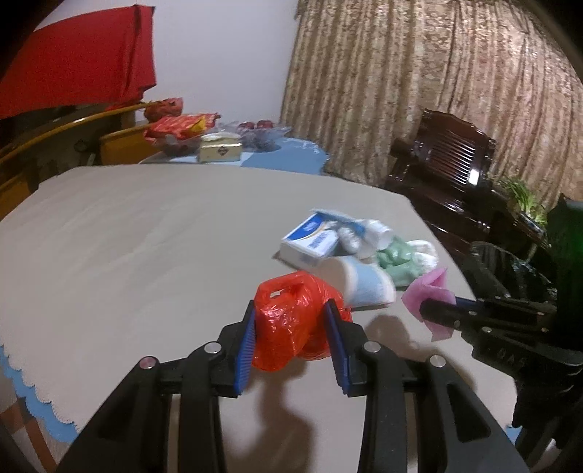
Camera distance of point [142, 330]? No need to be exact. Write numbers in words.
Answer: seventeen centimetres
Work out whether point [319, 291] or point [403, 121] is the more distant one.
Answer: point [403, 121]
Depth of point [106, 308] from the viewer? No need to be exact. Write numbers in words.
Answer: seventeen centimetres
